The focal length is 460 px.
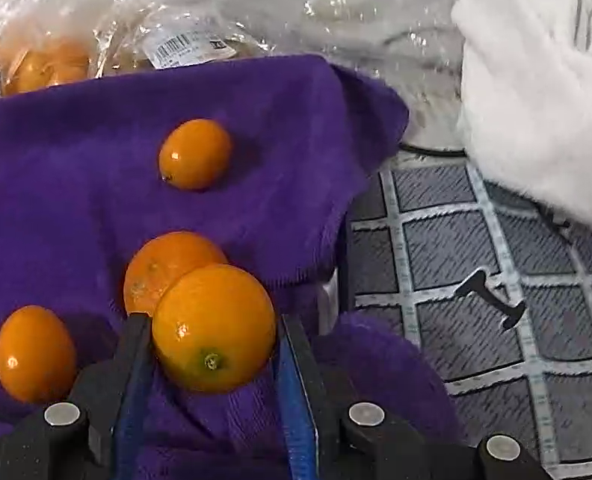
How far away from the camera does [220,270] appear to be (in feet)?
0.380

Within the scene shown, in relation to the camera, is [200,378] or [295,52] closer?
[200,378]

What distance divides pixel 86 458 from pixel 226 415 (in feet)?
0.262

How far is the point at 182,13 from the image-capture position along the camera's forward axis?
0.267 metres

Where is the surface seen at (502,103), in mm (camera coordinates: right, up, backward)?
(96, 59, -188)

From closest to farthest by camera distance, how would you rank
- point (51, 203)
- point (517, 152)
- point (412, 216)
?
point (517, 152), point (412, 216), point (51, 203)

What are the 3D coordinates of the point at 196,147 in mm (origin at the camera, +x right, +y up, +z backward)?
(-45, 42, -203)

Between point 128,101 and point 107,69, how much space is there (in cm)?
5.0

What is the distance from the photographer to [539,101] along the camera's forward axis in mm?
168

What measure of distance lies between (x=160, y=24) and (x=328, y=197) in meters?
0.185

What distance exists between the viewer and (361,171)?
0.177 meters

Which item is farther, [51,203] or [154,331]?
[51,203]

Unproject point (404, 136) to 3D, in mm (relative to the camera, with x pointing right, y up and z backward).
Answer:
(59, 54, -238)

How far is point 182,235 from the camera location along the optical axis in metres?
0.158

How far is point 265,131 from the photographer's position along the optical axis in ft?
0.758

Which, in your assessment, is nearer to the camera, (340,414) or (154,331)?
(340,414)

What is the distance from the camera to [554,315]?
0.160 metres

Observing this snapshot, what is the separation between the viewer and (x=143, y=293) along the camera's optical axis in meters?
0.150

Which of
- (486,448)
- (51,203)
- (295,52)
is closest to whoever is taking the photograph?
(486,448)

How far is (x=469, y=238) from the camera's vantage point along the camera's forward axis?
185 millimetres

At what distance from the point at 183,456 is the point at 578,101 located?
184mm

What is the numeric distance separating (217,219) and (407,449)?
14.9 centimetres

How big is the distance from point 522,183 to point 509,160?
1.1 cm
